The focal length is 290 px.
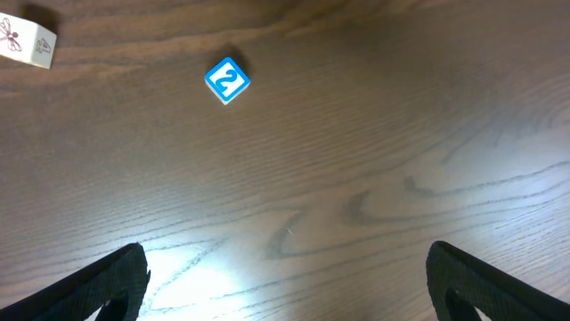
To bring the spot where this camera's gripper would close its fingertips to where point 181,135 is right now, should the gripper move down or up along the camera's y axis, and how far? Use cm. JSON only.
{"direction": "up", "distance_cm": 5.7}

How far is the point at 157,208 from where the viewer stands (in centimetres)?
28.0

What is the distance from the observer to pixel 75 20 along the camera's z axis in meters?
0.252

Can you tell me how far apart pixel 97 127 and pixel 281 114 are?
173 millimetres

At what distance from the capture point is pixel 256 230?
0.990 ft

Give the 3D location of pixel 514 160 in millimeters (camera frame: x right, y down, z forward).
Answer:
(294, 1, 362)

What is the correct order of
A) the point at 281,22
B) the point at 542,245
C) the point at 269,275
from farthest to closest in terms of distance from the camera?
the point at 542,245 → the point at 269,275 → the point at 281,22

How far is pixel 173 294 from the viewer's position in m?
0.290

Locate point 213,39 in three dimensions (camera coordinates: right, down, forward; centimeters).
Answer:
(-6.6, -11.5, 27.7)

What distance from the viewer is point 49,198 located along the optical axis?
0.853 feet

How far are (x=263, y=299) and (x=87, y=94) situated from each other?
265 millimetres

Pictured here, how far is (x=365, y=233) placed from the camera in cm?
32.8

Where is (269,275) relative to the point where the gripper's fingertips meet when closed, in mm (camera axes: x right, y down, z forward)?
(-14, 89, 214)

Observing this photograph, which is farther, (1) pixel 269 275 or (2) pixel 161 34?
(1) pixel 269 275

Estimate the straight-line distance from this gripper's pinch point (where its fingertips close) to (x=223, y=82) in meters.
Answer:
0.195

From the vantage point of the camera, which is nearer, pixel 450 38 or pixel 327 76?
pixel 327 76

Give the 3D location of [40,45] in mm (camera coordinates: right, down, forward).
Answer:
(-195, -92, 231)

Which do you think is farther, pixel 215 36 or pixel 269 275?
pixel 269 275

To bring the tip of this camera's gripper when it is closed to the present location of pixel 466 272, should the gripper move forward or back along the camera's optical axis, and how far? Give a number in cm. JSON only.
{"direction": "back", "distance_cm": 2.2}

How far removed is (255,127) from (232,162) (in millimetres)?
43

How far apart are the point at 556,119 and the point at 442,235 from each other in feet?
0.711

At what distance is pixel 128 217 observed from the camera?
27.5 centimetres

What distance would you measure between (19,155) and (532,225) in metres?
0.582

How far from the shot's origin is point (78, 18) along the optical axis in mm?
253

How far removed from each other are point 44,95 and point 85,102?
0.032 m

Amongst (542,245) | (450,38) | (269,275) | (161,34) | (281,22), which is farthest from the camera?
(542,245)

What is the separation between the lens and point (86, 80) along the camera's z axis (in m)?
0.258
